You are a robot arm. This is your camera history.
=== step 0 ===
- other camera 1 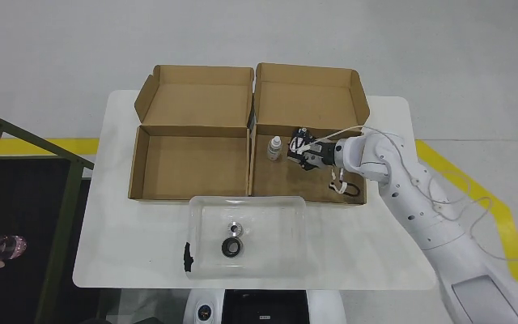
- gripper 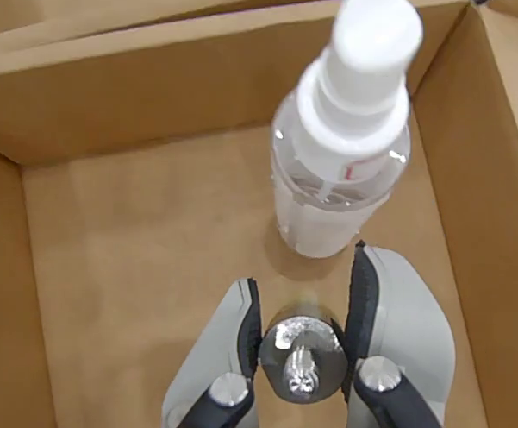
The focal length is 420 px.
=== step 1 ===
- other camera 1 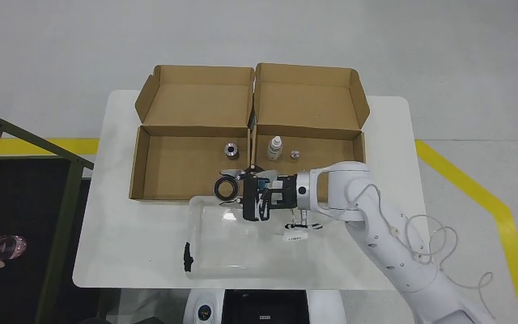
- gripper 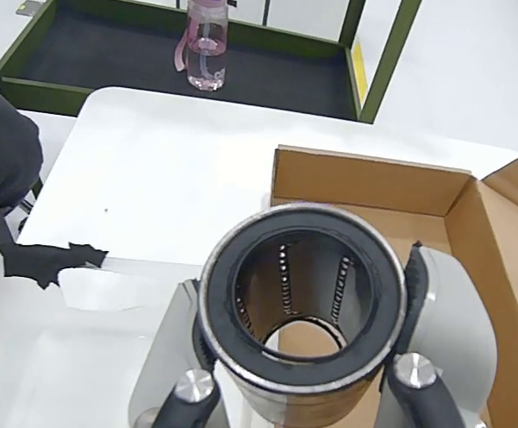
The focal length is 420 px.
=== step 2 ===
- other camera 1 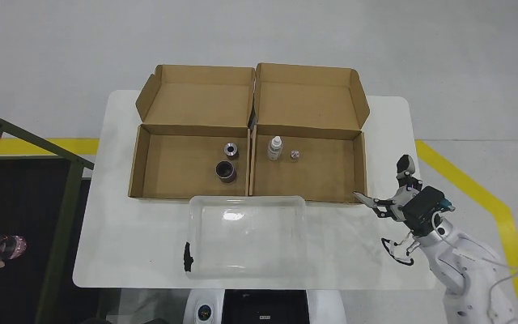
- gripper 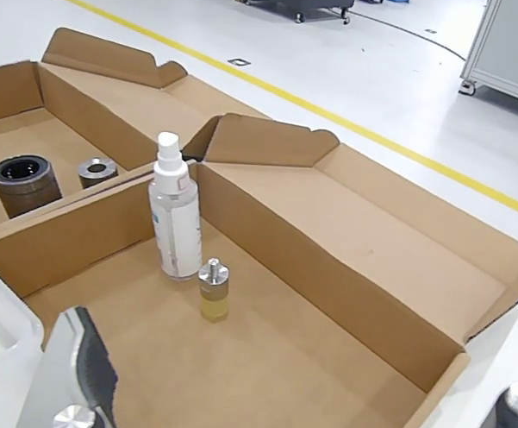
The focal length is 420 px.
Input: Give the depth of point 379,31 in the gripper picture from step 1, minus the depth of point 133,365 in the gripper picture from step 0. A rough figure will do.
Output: 1941 mm
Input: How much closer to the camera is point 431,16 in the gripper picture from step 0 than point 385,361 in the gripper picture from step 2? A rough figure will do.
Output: 184 mm
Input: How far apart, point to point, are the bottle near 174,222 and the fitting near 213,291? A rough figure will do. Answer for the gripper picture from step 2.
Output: About 69 mm
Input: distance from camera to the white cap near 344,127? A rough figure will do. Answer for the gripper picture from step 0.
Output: About 92 mm
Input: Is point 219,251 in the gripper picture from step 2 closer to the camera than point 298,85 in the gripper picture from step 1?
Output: Yes
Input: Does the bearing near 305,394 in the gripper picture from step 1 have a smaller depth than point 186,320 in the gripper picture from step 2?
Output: Yes
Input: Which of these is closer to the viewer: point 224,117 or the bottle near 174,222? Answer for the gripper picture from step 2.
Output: The bottle near 174,222
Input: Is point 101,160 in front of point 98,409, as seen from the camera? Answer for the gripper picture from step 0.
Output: No
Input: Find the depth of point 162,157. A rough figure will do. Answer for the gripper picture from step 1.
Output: About 502 mm
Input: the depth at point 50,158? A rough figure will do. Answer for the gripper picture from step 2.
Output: About 569 mm
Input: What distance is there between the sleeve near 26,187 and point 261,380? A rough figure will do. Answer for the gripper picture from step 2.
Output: About 278 mm
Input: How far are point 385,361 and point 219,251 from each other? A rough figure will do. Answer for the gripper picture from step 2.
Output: About 209 mm
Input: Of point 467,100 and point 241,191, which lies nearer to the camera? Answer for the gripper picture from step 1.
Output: Point 241,191
